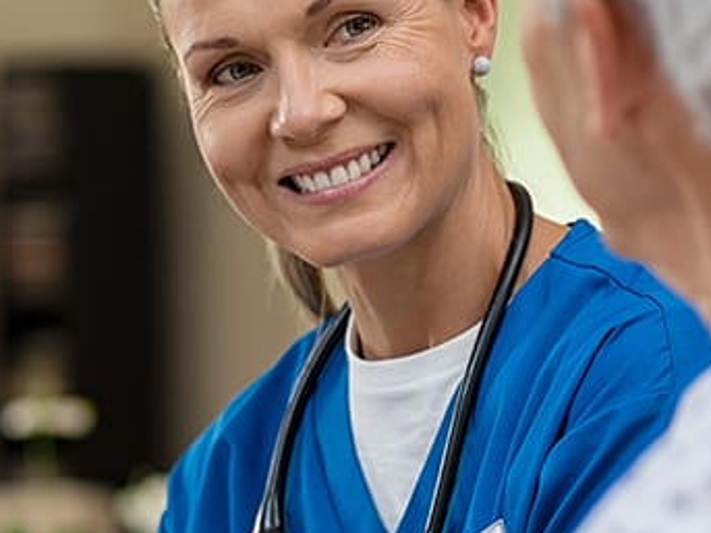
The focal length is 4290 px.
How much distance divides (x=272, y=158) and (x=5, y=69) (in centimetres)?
814

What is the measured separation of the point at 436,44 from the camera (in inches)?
97.7

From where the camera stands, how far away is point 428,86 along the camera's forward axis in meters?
2.46

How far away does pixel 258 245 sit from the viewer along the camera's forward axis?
9841 millimetres

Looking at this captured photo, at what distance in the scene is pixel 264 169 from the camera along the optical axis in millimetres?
2465

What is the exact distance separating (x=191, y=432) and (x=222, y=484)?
817cm

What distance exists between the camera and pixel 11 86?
10515mm

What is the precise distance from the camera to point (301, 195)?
246cm

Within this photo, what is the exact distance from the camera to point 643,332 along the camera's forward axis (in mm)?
2162

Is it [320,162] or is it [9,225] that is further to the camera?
[9,225]

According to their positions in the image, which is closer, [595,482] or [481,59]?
[595,482]

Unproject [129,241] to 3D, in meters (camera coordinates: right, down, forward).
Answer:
(-0.55, -0.06, 10.48)

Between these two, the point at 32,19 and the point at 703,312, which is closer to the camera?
the point at 703,312

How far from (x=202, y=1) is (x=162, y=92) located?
851 cm

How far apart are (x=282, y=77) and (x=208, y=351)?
324 inches

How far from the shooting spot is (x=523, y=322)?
7.83 ft

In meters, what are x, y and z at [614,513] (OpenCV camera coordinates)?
(0.07, 0.07, 1.23)

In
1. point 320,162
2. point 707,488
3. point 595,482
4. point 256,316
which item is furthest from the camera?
point 256,316

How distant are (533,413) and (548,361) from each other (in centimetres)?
4

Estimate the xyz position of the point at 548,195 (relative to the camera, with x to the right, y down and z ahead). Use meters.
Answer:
(0.13, -0.05, 2.80)

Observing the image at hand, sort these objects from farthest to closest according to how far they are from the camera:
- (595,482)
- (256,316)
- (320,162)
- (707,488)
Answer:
(256,316)
(320,162)
(595,482)
(707,488)

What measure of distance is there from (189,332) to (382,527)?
8.33 meters

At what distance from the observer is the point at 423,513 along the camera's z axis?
232cm
